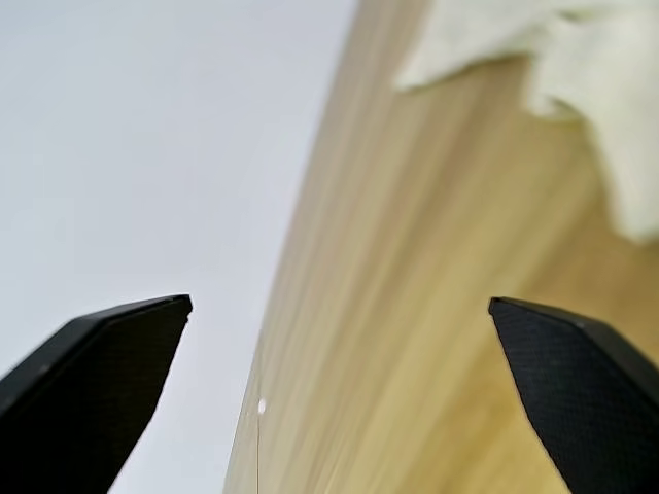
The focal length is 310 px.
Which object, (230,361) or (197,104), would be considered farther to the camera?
(230,361)

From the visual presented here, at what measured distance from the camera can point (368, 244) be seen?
1.129 feet

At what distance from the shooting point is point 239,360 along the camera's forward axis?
778 millimetres

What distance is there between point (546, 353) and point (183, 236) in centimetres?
68.2

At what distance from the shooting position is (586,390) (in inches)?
2.38

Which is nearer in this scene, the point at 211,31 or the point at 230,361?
the point at 211,31

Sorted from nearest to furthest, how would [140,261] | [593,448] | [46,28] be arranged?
[593,448] < [46,28] < [140,261]

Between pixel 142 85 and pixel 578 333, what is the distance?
687mm

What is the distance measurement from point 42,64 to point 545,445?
2.501 ft

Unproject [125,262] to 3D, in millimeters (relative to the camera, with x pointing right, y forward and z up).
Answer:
(-433, 643, 8)

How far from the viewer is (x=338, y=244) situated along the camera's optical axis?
42.3 cm

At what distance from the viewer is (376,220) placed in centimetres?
33.7

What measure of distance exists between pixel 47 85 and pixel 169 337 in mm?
677

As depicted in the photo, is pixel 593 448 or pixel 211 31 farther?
pixel 211 31

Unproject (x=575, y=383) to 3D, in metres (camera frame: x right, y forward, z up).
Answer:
(0.049, 0.063, -0.024)

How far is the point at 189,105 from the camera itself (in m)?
0.562

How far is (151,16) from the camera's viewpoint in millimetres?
497

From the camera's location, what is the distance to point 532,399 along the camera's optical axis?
0.256 ft

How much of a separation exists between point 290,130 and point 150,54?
0.840 ft

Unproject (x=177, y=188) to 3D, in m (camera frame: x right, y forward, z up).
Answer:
(-0.308, 0.610, 0.153)

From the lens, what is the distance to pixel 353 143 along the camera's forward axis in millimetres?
439

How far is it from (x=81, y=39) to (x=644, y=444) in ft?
2.446

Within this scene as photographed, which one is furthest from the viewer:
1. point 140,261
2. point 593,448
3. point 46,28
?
point 140,261
